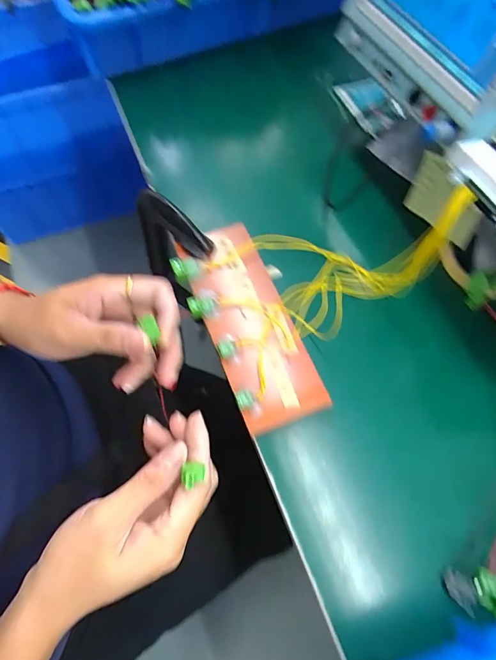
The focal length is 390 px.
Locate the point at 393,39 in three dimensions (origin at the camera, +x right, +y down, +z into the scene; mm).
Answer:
(127, -255, 340)

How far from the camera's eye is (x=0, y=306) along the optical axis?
31.3 cm

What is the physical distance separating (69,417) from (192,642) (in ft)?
2.232

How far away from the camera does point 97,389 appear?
45.9 cm

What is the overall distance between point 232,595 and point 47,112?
1.176 metres

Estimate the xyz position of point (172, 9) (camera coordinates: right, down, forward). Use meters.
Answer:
(-0.090, -0.385, 0.465)

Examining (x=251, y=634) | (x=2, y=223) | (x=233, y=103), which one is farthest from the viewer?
(x=2, y=223)

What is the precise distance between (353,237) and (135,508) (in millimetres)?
373

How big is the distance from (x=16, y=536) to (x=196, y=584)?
0.242 meters

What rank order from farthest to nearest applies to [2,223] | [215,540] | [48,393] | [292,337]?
[2,223] → [215,540] → [48,393] → [292,337]

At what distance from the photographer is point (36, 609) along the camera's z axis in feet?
0.765

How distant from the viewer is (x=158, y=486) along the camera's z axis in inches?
9.99

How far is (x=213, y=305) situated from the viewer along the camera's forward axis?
0.349 m

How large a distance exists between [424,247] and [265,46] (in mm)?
337

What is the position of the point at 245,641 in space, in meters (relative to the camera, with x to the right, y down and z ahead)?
(-0.004, 0.623, 0.775)

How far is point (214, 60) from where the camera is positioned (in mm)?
483

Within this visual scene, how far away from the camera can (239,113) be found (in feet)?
1.780

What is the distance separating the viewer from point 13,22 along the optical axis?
0.922 meters

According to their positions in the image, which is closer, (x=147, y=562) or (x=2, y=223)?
(x=147, y=562)

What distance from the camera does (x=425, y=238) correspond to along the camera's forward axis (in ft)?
0.985

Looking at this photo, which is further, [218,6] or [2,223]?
[2,223]

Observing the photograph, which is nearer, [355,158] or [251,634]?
[355,158]

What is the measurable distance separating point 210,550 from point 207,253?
0.353 metres
